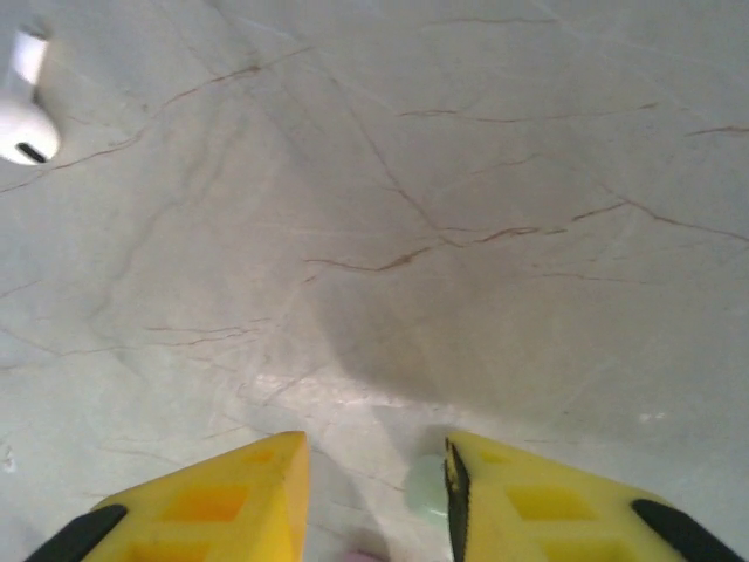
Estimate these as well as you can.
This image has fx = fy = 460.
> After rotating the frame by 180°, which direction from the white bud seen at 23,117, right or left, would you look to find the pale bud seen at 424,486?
left
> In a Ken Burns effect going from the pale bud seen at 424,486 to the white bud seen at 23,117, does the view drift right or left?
left
